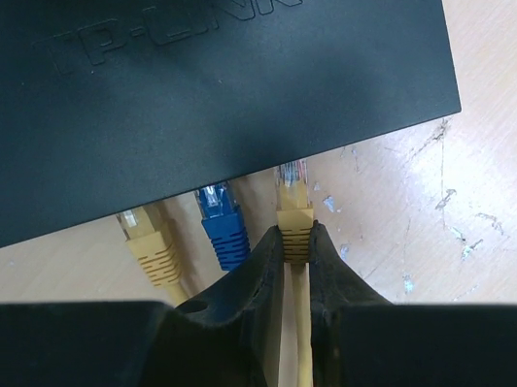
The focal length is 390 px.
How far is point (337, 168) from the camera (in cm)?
14.9
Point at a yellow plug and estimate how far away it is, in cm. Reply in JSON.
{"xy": [147, 230], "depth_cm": 13.5}
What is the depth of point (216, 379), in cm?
4.5
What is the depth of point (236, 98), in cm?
11.5
